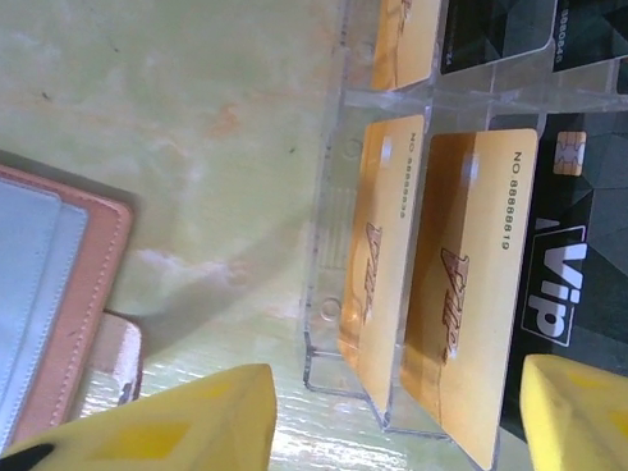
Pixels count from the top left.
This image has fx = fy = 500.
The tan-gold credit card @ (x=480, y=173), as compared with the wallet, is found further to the right in the image.
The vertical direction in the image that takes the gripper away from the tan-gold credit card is down.
